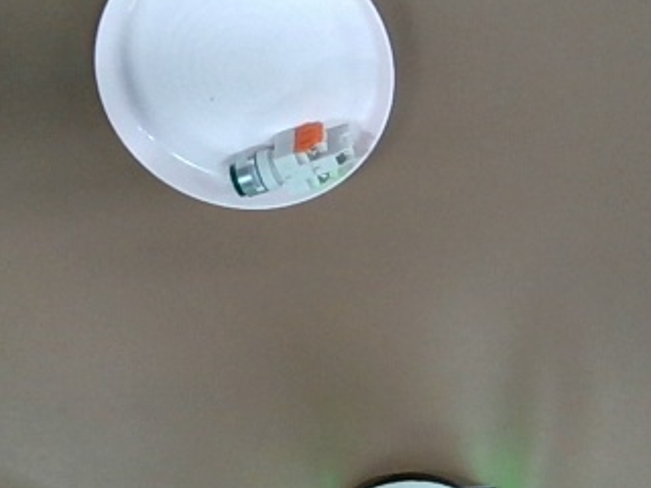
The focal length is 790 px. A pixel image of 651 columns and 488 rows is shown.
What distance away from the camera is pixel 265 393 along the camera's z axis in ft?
2.198

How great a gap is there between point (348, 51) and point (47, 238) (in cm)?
26.1

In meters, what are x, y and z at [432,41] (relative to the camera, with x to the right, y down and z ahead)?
(0.068, -0.127, 0.497)

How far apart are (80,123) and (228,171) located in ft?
0.333

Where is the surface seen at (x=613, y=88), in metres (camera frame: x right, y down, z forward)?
(0.190, -0.102, 0.512)

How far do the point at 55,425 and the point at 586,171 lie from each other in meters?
0.493

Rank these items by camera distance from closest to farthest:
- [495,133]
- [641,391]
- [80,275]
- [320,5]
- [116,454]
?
1. [320,5]
2. [495,133]
3. [80,275]
4. [641,391]
5. [116,454]

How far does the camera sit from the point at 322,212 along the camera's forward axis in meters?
0.569

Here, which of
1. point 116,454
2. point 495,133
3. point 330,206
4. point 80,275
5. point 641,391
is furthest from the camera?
point 116,454

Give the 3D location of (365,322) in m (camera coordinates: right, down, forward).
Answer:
(0.032, 0.063, 0.625)

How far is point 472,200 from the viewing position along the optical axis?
56.1 cm

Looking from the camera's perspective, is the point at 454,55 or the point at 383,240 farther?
the point at 383,240

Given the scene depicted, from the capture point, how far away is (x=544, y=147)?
1.760 ft

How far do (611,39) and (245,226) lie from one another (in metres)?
0.279

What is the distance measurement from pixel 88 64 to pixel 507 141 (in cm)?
27.8

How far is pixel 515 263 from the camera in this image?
591 mm

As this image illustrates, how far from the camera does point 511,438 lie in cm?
70.0

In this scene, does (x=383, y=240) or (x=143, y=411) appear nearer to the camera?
(x=383, y=240)

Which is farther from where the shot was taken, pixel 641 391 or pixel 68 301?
pixel 641 391

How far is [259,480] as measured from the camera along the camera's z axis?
0.736 meters

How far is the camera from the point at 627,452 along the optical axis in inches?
28.02

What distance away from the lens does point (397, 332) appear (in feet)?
2.072

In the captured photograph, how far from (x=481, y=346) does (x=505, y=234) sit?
0.363 feet
